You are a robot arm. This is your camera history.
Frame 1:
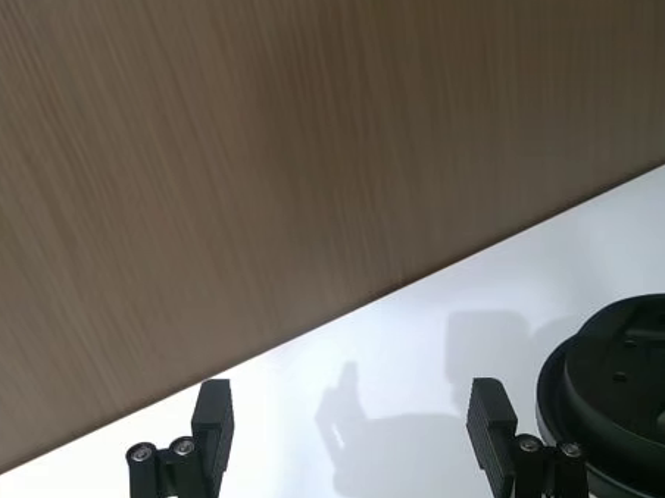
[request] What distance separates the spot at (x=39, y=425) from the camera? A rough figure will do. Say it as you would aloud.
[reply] thirty-six centimetres
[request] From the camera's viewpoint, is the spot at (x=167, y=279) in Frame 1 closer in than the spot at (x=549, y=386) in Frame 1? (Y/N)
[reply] N
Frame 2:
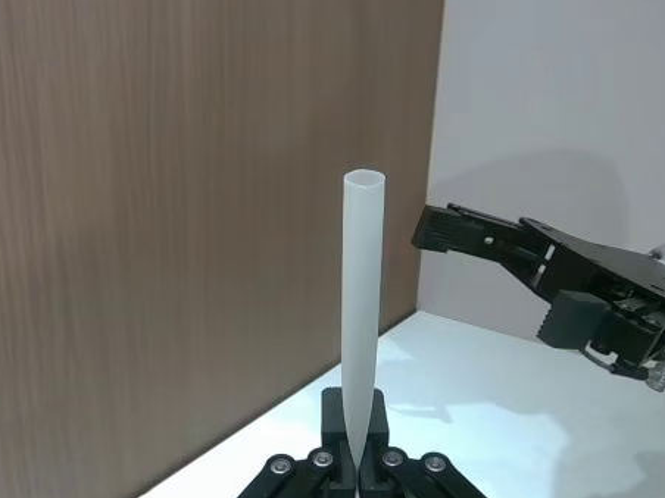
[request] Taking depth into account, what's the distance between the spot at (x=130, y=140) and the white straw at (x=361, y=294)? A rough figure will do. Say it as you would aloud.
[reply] thirty-one centimetres
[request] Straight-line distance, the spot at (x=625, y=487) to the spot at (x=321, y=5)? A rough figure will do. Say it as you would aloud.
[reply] fifty-two centimetres
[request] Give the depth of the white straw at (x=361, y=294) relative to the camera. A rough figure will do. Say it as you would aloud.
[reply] fourteen centimetres
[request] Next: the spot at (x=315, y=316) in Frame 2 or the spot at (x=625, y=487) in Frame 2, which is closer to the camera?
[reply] the spot at (x=625, y=487) in Frame 2
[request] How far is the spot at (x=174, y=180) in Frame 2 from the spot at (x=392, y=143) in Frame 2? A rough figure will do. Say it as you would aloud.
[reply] thirty-four centimetres
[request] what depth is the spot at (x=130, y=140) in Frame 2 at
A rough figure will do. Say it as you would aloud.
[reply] forty centimetres
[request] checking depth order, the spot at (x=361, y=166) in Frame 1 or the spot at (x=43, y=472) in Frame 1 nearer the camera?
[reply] the spot at (x=43, y=472) in Frame 1
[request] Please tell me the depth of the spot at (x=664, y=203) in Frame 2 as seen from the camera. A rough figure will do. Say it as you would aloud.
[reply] sixty-six centimetres
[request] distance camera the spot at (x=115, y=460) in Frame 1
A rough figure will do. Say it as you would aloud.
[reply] thirty-four centimetres
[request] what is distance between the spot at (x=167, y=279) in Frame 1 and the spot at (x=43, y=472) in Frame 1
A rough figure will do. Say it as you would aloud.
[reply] fourteen centimetres
